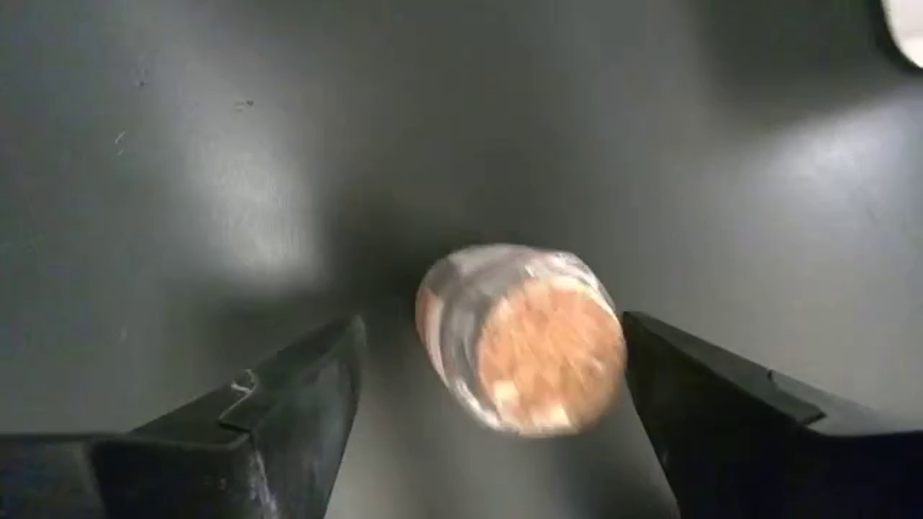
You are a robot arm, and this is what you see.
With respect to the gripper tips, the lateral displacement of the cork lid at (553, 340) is 0.8 centimeters right.
